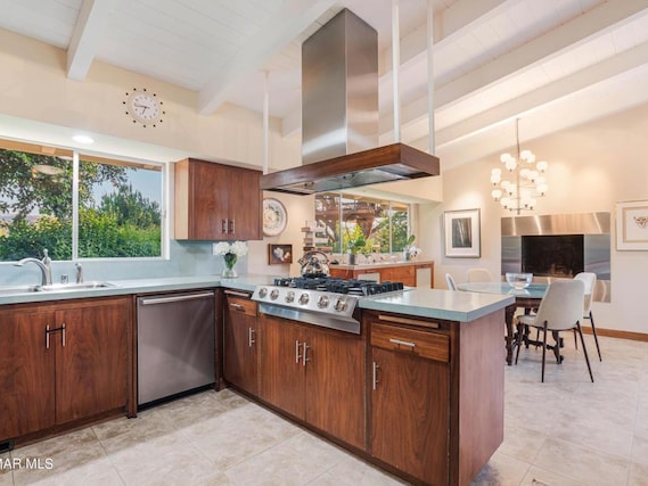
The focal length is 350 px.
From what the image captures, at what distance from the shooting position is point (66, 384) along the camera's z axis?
2425mm

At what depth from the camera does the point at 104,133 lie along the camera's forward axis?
273cm

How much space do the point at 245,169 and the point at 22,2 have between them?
198cm

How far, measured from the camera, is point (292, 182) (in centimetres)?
263

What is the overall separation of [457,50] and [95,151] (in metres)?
3.35

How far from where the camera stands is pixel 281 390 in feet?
8.39

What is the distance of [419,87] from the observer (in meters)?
3.56

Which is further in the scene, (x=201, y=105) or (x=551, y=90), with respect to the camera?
(x=551, y=90)

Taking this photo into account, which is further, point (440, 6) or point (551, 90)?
point (551, 90)

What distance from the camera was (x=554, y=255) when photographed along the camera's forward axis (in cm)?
539

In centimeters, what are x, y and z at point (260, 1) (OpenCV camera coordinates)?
(-40, -153, 224)

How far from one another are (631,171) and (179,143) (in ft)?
18.6

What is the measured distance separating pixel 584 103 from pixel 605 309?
2905 mm

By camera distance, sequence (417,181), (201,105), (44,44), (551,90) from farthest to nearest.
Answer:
(417,181) > (551,90) > (201,105) > (44,44)

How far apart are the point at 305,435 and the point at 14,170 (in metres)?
3.03

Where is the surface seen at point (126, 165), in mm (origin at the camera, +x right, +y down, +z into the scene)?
(-1885, -743, 3445)

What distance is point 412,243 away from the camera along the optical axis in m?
6.82

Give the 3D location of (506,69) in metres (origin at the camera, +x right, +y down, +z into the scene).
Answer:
(1.71, -1.62, 3.23)

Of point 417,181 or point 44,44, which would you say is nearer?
point 44,44

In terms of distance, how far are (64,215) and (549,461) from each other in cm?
399

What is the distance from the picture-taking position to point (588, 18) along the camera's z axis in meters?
2.79

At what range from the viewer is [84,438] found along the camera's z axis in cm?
238

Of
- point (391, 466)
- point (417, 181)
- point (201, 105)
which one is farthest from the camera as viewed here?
point (417, 181)
